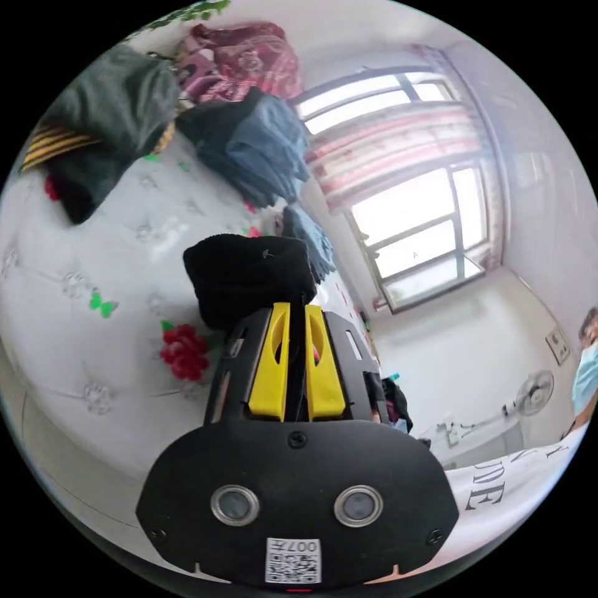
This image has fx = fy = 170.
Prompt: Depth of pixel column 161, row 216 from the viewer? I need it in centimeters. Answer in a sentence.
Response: Pixel column 161, row 216 sits 22.6 cm from the camera.

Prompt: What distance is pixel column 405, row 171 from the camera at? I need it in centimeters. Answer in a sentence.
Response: Pixel column 405, row 171 appears at a camera distance of 133.1 cm.

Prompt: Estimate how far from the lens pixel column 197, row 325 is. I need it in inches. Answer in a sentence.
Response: Pixel column 197, row 325 has a depth from the camera of 10.1 in.

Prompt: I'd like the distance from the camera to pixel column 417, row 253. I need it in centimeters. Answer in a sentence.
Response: Pixel column 417, row 253 lies at roughly 212.6 cm from the camera.

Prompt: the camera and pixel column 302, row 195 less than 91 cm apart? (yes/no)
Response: No

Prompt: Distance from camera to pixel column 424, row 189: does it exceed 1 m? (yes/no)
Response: Yes

